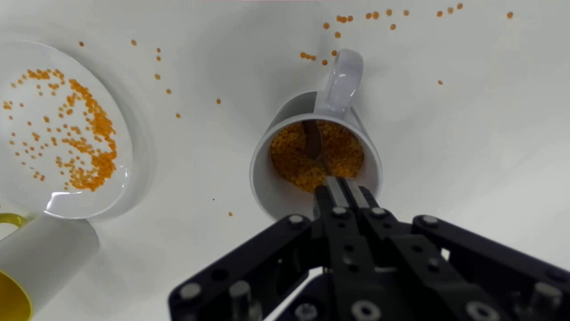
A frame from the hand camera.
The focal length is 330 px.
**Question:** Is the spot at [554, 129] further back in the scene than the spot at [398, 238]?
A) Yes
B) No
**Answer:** A

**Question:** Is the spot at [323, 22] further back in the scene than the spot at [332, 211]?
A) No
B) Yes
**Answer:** B

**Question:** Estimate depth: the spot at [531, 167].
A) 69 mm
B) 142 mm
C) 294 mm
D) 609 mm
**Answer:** C

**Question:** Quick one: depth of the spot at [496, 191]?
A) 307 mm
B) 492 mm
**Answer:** A

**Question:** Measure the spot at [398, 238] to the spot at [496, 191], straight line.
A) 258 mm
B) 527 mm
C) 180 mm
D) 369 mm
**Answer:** A

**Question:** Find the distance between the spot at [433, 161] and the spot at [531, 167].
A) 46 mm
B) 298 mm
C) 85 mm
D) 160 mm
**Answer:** C

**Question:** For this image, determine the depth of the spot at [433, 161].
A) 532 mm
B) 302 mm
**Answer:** B

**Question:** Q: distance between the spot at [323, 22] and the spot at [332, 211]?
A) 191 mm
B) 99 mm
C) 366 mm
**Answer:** A

